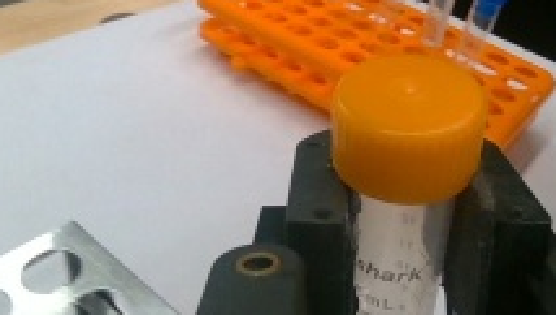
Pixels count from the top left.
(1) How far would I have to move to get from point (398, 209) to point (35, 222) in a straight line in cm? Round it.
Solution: 26 centimeters
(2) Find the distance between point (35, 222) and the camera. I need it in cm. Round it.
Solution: 30 centimeters
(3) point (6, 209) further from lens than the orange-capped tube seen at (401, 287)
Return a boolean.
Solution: True
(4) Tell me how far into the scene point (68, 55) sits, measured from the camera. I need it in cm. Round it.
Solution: 42 centimeters
